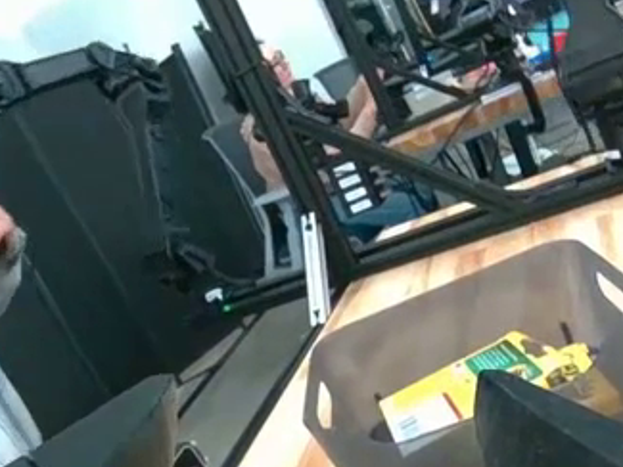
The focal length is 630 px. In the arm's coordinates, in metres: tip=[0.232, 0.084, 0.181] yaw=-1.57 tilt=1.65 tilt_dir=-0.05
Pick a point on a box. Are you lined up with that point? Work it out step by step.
Box: at (553, 293)
Going straight down, the gripper lands: below the image
Error right in the image ≈ 0.132 m
Error up in the image ≈ 0.317 m
Image right, in the arm's axes = (cos(yaw), sin(yaw)) = (cos(-1.57), sin(-1.57)) = (0.001, -1.000)
Image up, in the arm's axes = (-sin(yaw), cos(yaw)) = (1.000, 0.001)
Move = error right × image right + error up × image up = 0.132 × (0.001, -1.000) + 0.317 × (1.000, 0.001) = (0.317, -0.132) m
Goal = tip + move = (0.232, 0.084) + (0.317, -0.132) = (0.549, -0.048) m
Distance to move = √(0.317² + (-0.132)²) = 0.343 m
Lined up (within 0.02 m)? 0.343 ≥ 0.02, so no
